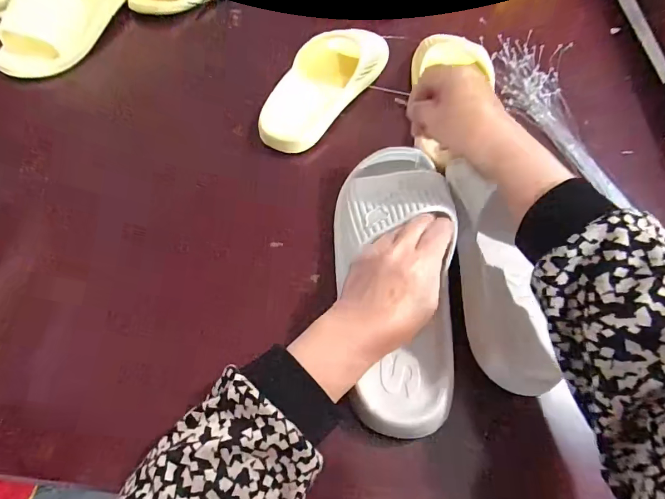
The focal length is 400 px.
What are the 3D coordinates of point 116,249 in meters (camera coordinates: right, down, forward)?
(-0.318, 0.000, 0.562)

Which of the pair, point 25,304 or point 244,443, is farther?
point 25,304

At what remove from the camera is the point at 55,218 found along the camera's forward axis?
0.497 m

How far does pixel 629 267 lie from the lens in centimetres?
25.8

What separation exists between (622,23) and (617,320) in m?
0.639

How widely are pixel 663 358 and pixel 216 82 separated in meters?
0.621

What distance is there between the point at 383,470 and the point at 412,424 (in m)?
0.303

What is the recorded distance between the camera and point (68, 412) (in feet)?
1.674

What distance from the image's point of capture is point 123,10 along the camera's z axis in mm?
603

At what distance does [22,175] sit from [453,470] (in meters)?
0.677

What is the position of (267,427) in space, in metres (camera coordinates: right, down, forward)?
(-0.044, 0.120, 0.265)

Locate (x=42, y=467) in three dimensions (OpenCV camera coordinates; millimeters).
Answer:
(-367, 275, 477)

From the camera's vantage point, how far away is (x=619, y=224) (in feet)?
0.871

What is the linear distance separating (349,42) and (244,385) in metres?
0.419

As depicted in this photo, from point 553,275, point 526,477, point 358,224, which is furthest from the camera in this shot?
point 526,477

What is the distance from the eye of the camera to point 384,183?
41.0 cm

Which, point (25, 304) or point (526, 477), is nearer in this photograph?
point (25, 304)

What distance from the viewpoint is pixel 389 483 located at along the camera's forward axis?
21.78 inches

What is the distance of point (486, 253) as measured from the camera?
1.472 feet

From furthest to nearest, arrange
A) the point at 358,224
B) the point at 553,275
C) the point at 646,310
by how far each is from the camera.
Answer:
the point at 358,224, the point at 553,275, the point at 646,310

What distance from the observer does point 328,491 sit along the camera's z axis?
1.772 feet

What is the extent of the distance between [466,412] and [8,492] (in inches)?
22.98
